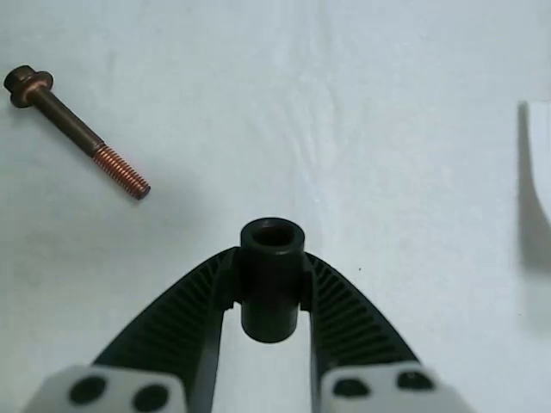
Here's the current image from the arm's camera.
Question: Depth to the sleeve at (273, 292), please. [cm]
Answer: 11.9 centimeters

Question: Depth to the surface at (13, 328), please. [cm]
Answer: 17.6 centimeters

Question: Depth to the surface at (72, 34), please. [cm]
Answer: 18.3 centimeters

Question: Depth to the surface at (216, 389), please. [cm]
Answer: 18.4 centimeters

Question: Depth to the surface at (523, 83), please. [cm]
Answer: 20.4 centimeters

